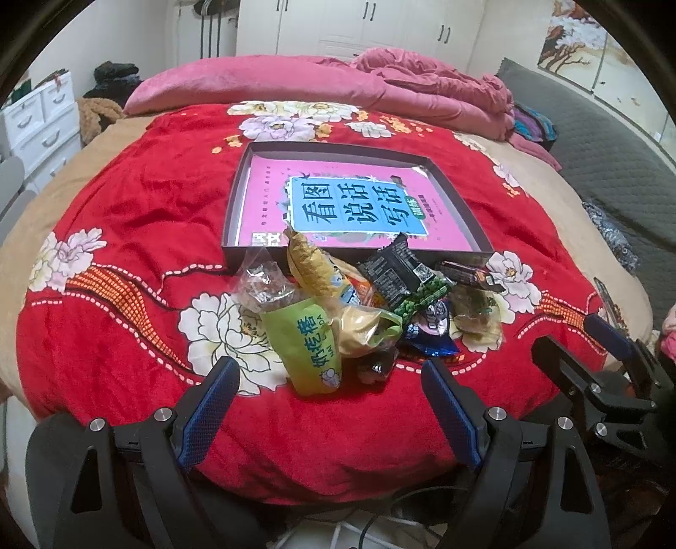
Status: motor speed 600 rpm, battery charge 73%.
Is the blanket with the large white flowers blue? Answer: No, the blanket with the large white flowers is red.
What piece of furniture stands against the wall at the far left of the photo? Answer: A white chest of drawers
Determine the distance from the shallow dark box @ (237, 202) to the green packet @ (303, 349). Answer: 20.3 centimetres
Measure how much further back the shallow dark box @ (237, 202) is relative to the surface at (207, 360). Answer: 10.6 centimetres
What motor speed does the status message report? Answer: 600 rpm
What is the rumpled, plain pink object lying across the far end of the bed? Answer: It is a pink quilt or similar piece of bedding.
Estimate depth: the green packet @ (303, 349). Answer: 16.7 centimetres
Tell me which of the surface at (533, 212) and the surface at (530, 293) is more distant from the lens. Answer: the surface at (533, 212)
